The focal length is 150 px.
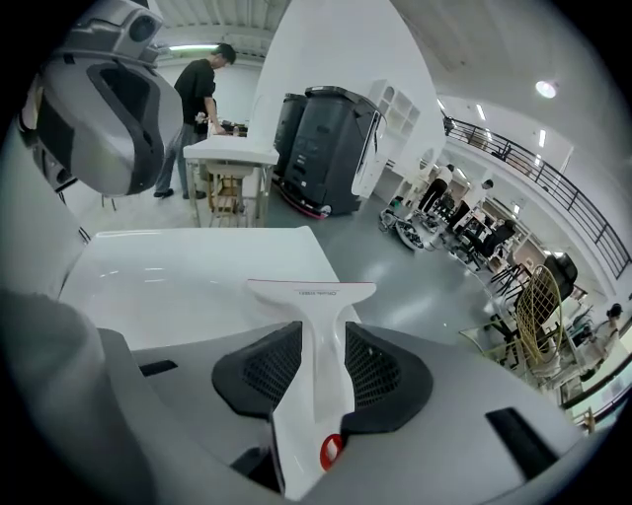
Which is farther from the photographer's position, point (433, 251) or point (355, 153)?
point (433, 251)

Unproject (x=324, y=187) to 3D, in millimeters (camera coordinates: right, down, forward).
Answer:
(15, -506, 1122)

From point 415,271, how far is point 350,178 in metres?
1.006

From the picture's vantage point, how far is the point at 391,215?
65.62 inches

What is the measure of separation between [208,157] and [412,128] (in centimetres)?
310.7

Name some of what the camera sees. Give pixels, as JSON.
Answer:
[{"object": "white squeegee", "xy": [310, 295]}]

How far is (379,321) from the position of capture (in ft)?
2.473

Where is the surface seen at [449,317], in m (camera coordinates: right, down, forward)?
(1.018, 0.524, 0.920)

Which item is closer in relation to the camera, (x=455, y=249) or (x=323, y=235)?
(x=323, y=235)

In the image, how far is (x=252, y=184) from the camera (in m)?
1.286

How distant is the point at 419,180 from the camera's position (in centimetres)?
260.9

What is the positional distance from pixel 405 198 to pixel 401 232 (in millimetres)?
2130

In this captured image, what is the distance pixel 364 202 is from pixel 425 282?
55.90 inches

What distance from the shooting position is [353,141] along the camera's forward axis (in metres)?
0.945

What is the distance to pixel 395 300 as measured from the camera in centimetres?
89.7

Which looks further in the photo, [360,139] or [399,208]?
[399,208]

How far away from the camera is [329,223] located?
131.4 cm

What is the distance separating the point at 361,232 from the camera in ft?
4.556
